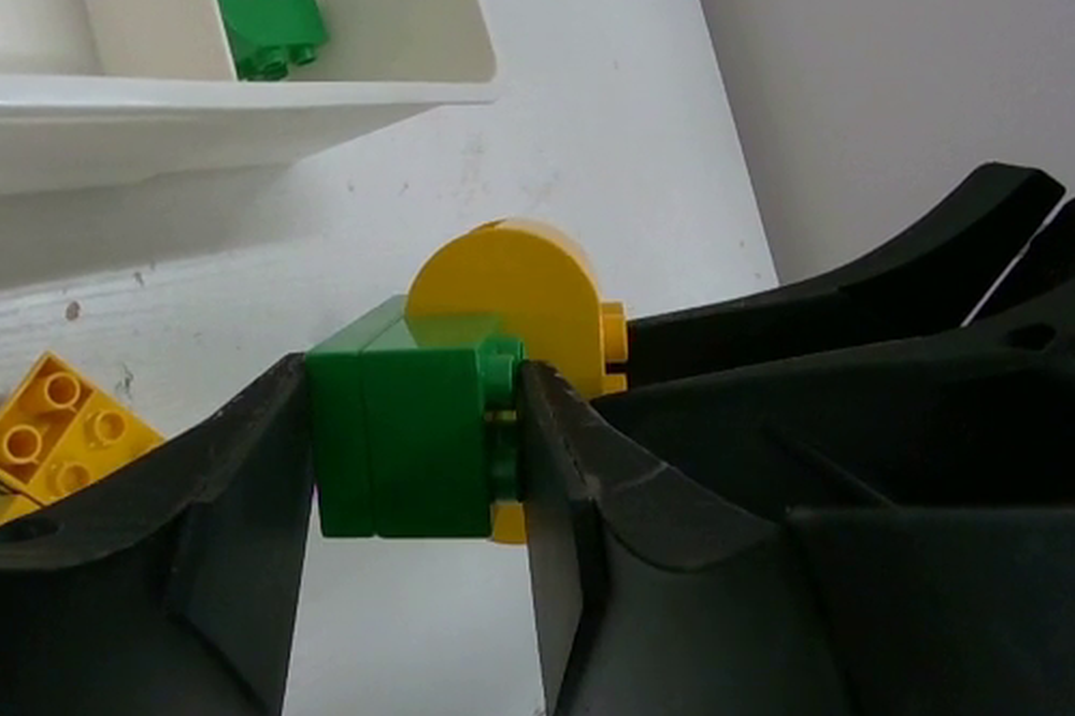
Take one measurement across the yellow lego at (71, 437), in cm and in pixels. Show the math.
Actual size ≈ 3.1 cm
Edges: (26, 495), (106, 394)
Size in the image = sqrt((106 - 26)^2 + (495 - 394)^2) = 129 px
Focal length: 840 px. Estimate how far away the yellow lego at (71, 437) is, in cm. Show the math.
Distance = focal length * actual size / size in the image = 840 * 3.1 / 129 = 20.2 cm
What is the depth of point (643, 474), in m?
0.092
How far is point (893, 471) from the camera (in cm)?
15.5
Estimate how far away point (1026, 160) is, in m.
0.598
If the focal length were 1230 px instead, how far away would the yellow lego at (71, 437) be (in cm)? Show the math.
Distance = focal length * actual size / size in the image = 1230 * 3.1 / 129 = 29.6 cm
